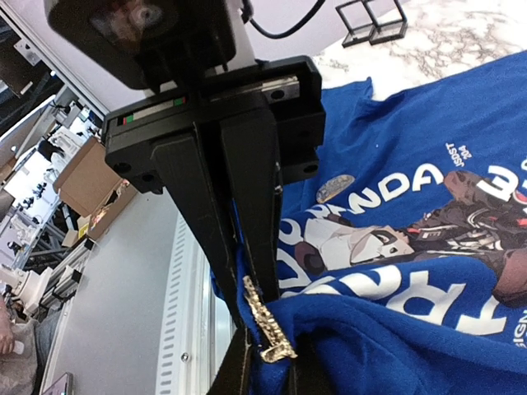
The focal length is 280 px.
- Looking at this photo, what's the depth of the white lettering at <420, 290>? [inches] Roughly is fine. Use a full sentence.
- Measured from the camera, the white lettering at <420, 290> is 4 inches away.
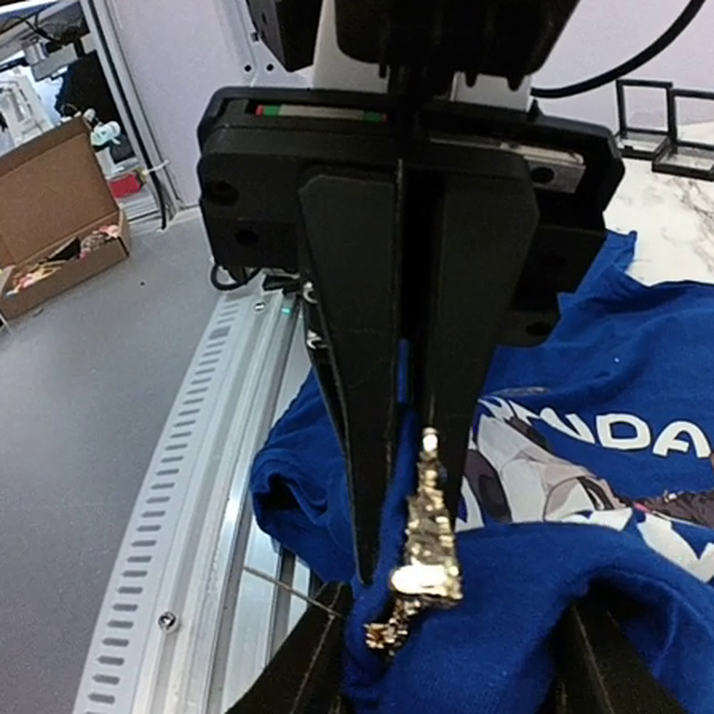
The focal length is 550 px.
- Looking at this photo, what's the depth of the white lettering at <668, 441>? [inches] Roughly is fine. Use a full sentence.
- Measured from the camera, the white lettering at <668, 441> is 10 inches away.
